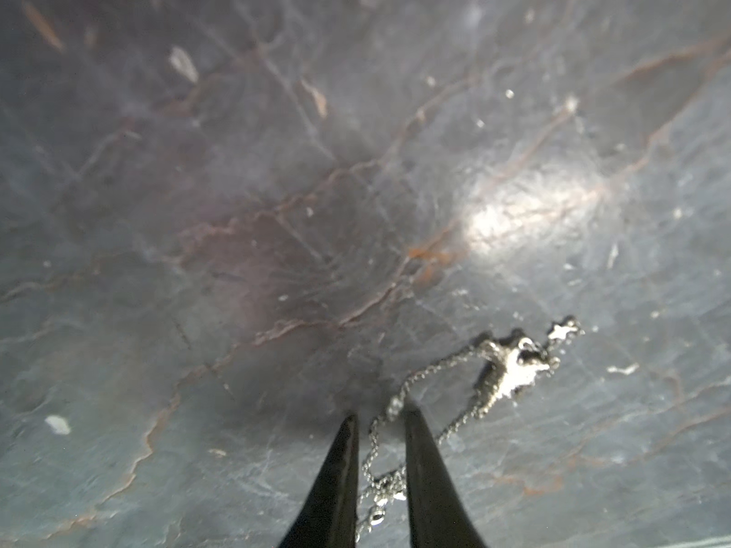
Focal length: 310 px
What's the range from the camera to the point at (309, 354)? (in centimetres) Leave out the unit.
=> 8.3
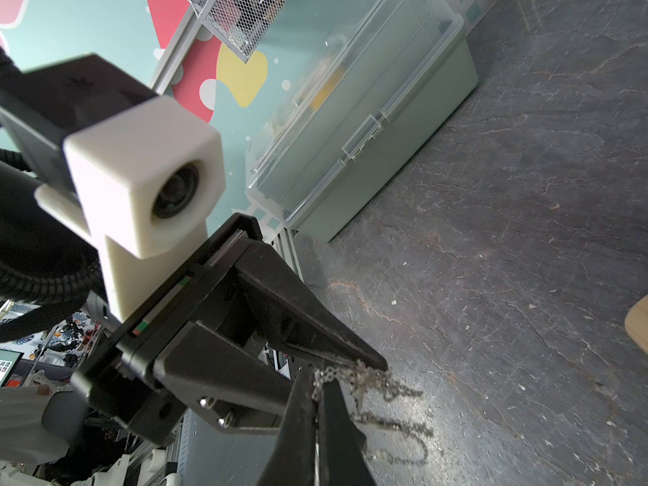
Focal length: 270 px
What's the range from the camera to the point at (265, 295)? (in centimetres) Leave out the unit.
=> 13.8
